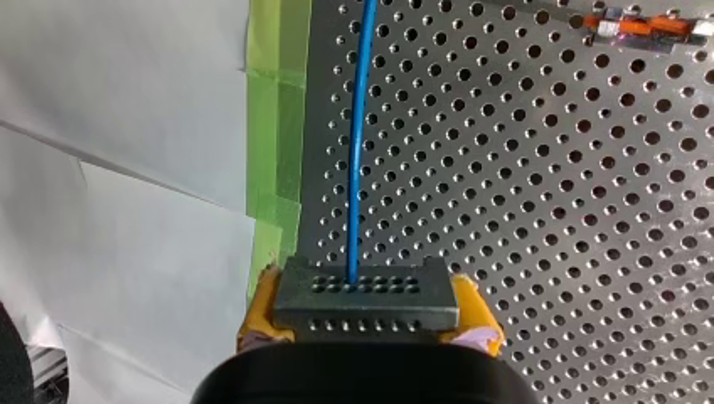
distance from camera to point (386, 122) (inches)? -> 14.4in
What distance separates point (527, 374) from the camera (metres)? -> 0.398m
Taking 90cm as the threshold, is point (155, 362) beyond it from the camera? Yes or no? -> no
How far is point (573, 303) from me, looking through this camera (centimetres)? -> 36.4cm
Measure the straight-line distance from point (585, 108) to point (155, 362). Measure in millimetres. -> 497mm
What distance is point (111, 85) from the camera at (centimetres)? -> 45.0cm
